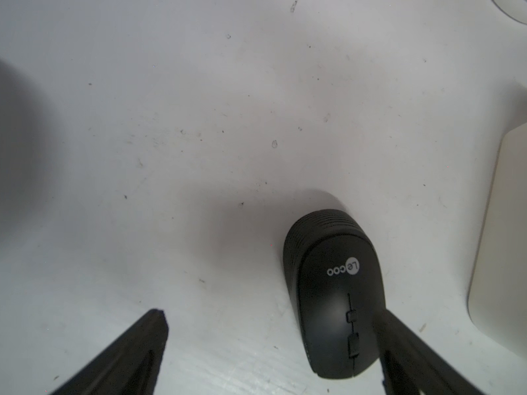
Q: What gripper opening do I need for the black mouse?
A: About 5.7 cm across.
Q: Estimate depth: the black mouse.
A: Roughly 12.8 cm from the viewpoint.
